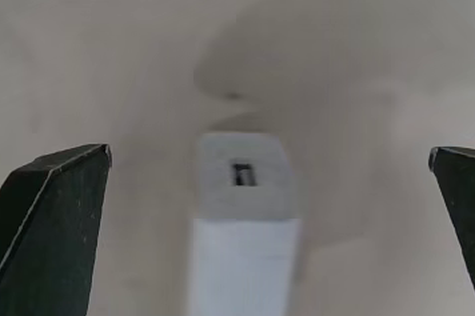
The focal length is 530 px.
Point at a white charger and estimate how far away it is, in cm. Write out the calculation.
Position in the image: (239, 254)
Opposite edges: (190, 250), (295, 259)
Size in the image = √((295 − 190)² + (259 − 250)²) = 105 px
Actual size ≈ 2.2 cm
Distance from the camera = focal length × actual size ÷ size in the image = 530 × 2.2 ÷ 105 = 11.1 cm
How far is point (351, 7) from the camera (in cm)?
12.4
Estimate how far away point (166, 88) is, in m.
0.130
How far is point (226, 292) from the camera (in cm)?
11.1
